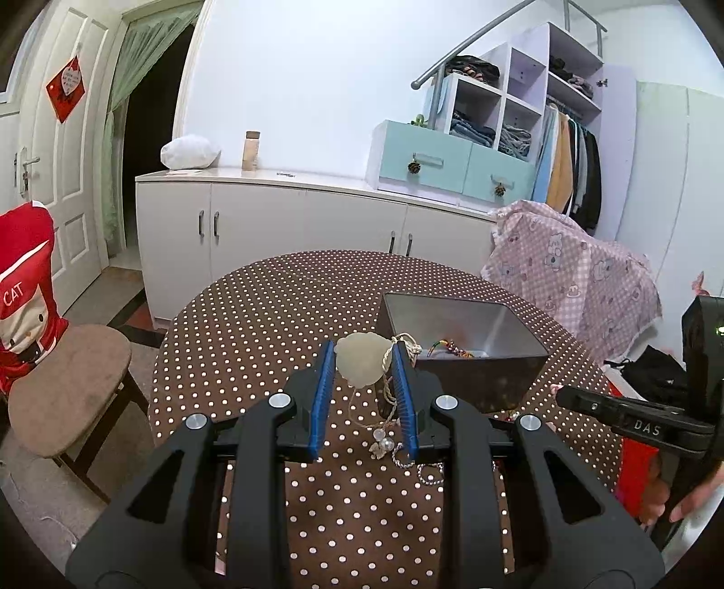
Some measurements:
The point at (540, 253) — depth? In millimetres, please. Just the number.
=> 889
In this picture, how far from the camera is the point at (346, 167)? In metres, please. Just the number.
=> 1.344
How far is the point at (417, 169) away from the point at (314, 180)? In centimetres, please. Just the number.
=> 41.3
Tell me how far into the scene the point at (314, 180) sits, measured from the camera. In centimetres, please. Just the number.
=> 107.0
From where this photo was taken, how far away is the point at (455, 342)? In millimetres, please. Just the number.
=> 293
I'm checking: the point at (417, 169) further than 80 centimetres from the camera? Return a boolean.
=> true
